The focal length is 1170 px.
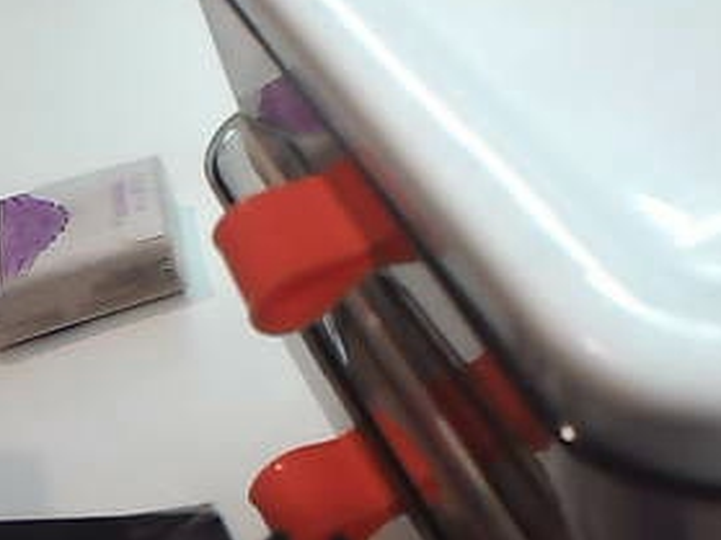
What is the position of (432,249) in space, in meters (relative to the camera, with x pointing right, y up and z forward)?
(0.007, 0.002, 0.106)

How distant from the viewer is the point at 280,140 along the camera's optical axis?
156 millimetres

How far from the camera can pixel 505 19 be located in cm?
11.4

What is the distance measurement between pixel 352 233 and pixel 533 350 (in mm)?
46

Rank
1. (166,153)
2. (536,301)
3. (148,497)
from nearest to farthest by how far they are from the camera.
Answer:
(536,301), (148,497), (166,153)

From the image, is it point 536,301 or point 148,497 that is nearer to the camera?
point 536,301

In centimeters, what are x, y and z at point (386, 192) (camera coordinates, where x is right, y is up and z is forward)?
(0.3, 0.8, 11.4)

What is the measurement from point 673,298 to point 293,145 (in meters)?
0.074

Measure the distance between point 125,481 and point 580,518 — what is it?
12.09 inches

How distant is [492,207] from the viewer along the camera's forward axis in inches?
3.76

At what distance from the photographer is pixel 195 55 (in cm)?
55.1

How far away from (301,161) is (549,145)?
57 millimetres

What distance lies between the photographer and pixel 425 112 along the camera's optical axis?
0.106 m

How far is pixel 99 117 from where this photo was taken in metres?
0.531

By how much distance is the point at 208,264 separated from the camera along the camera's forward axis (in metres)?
0.455

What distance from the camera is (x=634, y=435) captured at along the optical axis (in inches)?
3.39

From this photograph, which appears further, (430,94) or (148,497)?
(148,497)

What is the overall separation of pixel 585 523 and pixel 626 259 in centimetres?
2.9

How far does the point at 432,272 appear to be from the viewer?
0.110m

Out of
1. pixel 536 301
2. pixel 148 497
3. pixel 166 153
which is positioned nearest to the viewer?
pixel 536 301

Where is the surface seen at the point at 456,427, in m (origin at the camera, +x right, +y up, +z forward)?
(0.011, -0.019, 0.143)
